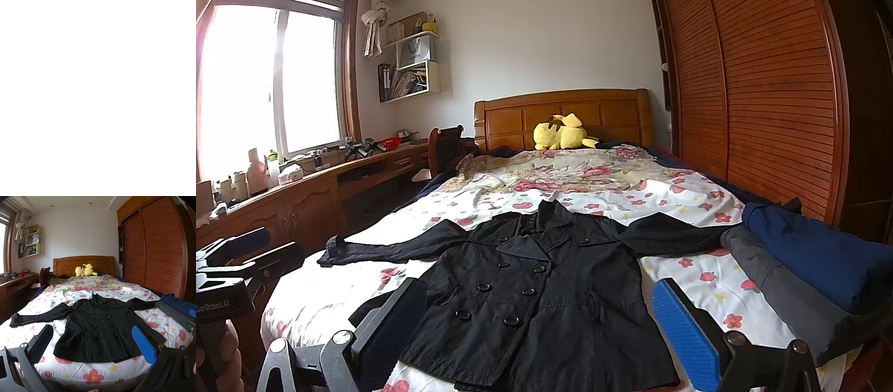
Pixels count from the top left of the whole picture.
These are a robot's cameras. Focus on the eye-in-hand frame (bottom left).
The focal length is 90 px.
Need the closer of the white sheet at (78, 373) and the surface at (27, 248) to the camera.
the white sheet at (78, 373)
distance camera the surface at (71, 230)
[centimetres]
167.3 centimetres
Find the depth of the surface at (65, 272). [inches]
70.0 inches
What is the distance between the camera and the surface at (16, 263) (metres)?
1.236 metres
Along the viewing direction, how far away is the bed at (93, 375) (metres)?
0.147 metres
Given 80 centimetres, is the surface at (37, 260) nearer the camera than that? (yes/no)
no
